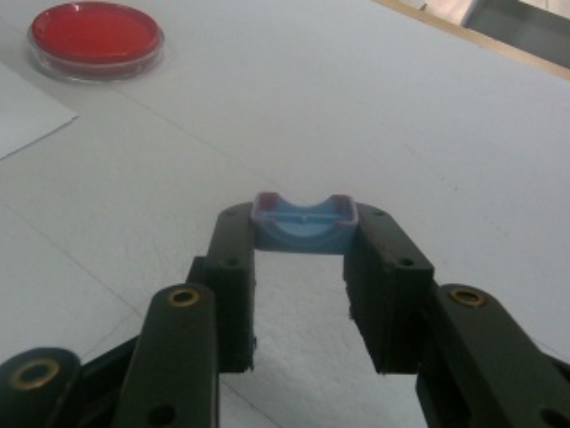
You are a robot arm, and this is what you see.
[request] What's the depth to point (374, 200)? A rough figure will do.
[reply] Roughly 204mm.
[request] What is the depth value of point (132, 54)? A rough figure will do.
[reply] Roughly 225mm.
[request] Determine whether point (337, 175) is positioned at a distance of less than 300mm from the camera.
[reply] Yep.
[request] If you stretched a string from point (558, 202) straight to point (337, 175), how long would it be? A rough figure will do.
[reply] Roughly 135mm.
[request] Camera-to-point (148, 49) range? A rough figure will do.
[reply] Roughly 233mm.
[request] which of point (490, 20) and point (105, 102) does the camera see from farther away
[reply] Point (490, 20).
[request] what's the real distance point (148, 49) to point (132, 54)
A rough figure will do.
[reply] Roughly 12mm.
